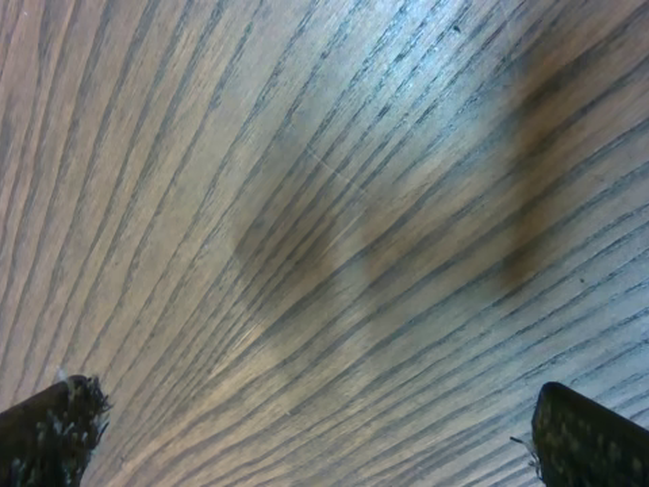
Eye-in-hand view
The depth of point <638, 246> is 4 inches.
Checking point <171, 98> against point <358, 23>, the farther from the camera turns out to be point <171, 98>.
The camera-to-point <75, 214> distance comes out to 6 inches.
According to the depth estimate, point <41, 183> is 6 inches from the camera.
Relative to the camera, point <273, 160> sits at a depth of 5 inches.
